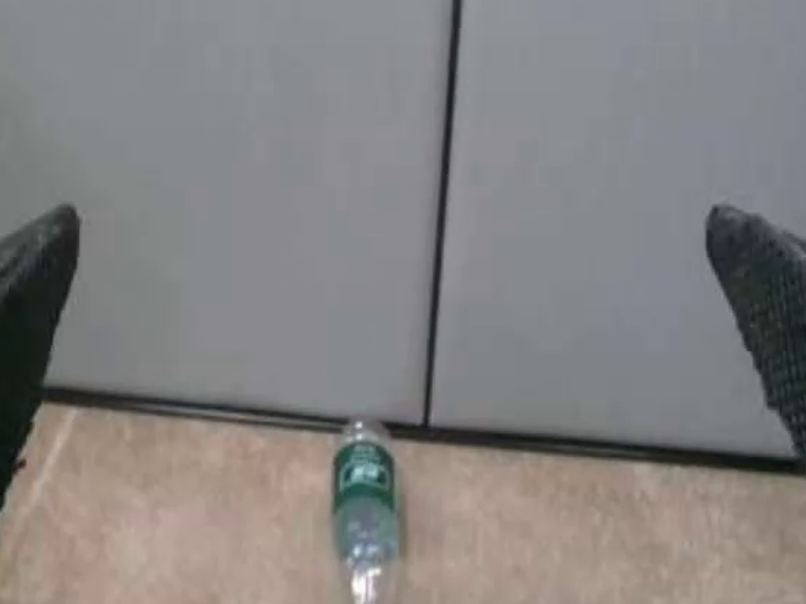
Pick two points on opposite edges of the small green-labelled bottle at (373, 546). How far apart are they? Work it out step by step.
Physical size ≈ 5.5 cm
Edge pixels: (335, 549), (401, 544)
Size in pixels = √((401 - 335)² + (549 - 544)²) = 66 px
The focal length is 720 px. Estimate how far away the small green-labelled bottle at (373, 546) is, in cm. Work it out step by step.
Depth = focal length × physical size / size in pixels = 720 × 5.5 / 66 = 60.0 cm
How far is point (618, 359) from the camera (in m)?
0.663
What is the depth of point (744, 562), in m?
0.610
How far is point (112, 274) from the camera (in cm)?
69.4
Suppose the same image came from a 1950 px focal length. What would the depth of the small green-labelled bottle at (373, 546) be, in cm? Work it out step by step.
Depth = focal length × physical size / size in pixels = 1950 × 5.5 / 66 = 162.5 cm
